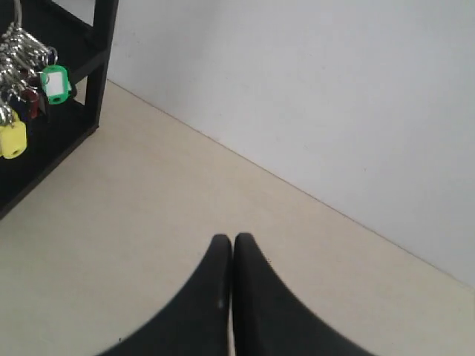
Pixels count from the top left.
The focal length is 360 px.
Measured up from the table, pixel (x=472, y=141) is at 26.9 cm.
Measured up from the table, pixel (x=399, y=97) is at 27.0 cm.
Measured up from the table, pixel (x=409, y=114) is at 25.6 cm.
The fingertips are 40.5 cm off the table.
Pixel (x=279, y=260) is 0.0 cm above the table.
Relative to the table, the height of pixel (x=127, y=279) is 0.0 cm.
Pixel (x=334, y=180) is 7.1 cm above the table.
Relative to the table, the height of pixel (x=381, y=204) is 7.6 cm.
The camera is 51.5 cm above the table.
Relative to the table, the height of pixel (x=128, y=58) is 8.0 cm.
